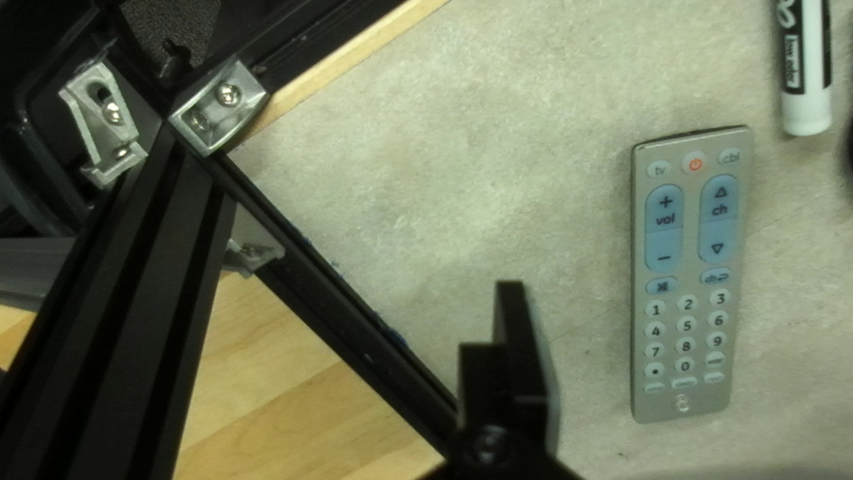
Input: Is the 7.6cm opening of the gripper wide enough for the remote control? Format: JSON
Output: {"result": true}
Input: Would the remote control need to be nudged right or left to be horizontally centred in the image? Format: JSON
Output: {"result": "left"}
